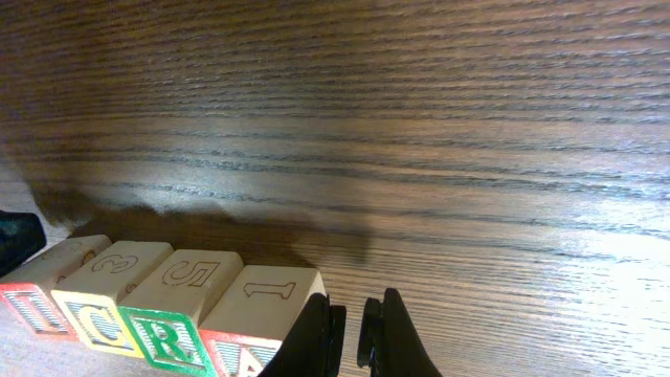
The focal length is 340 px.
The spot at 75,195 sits 5 inches from the camera.
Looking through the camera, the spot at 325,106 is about 4 inches away.
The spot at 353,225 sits 4 inches from the camera.
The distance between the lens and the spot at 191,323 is 4 inches.
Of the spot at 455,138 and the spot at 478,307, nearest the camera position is the spot at 455,138.
